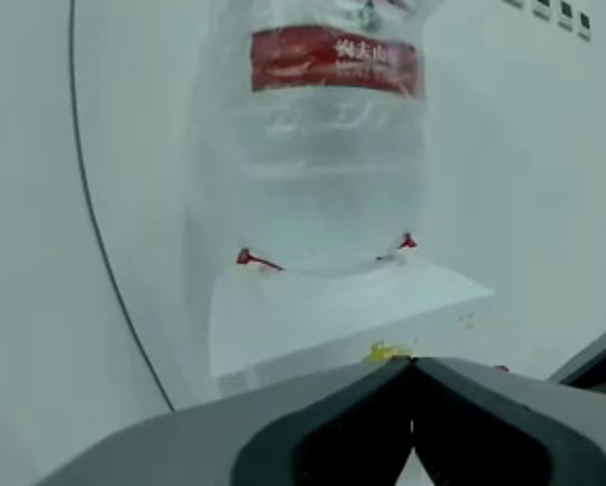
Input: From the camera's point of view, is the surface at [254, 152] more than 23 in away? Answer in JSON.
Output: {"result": false}
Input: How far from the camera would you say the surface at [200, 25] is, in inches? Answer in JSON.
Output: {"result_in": 16.8}
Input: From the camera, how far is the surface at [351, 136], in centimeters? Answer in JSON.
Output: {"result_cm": 27.0}
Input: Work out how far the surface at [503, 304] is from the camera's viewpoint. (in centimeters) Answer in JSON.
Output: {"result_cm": 69.2}
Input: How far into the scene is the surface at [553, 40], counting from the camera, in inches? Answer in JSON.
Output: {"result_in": 23.3}
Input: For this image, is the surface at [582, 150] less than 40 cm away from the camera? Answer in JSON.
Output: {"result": false}
